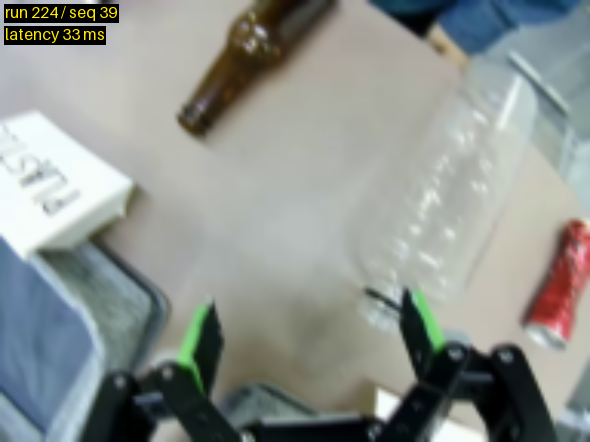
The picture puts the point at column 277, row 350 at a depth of 24 cm.
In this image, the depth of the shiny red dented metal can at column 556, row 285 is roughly 25 cm.
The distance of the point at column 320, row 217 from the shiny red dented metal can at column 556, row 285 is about 24 cm.
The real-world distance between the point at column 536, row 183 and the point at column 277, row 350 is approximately 31 cm.
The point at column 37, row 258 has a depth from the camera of 14 cm.
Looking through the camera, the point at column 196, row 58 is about 26 cm away.
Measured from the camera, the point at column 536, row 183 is 29 cm away.
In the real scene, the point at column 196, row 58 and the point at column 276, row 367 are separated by 27 cm, point to point.
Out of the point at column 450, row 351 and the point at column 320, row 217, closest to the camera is the point at column 450, row 351.
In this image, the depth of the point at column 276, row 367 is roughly 24 cm.
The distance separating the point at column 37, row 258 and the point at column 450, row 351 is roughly 19 cm.
